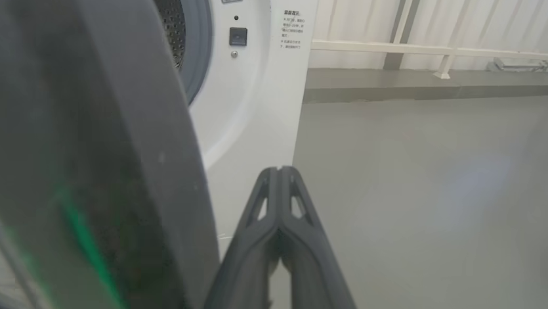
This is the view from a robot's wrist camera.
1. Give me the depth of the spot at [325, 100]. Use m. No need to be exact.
1.38m.
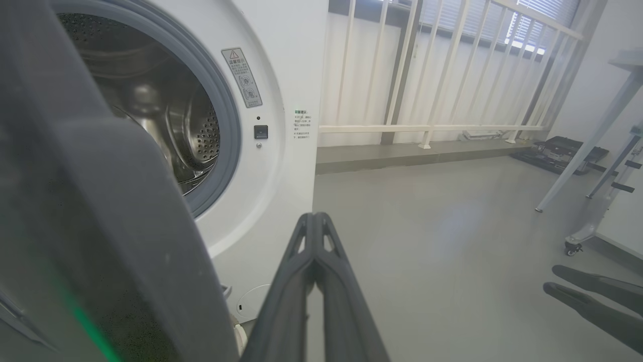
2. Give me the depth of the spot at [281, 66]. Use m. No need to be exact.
0.35m.
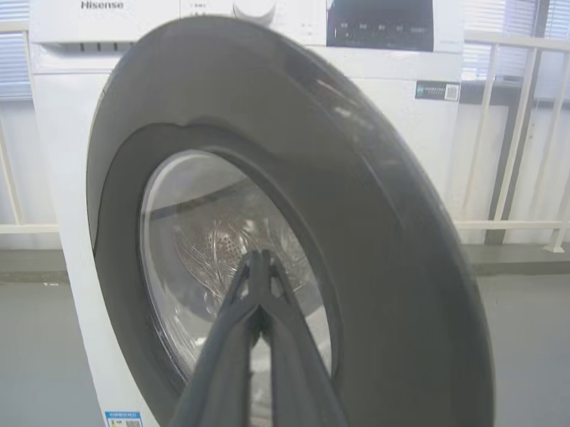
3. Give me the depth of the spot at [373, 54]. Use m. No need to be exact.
0.39m.
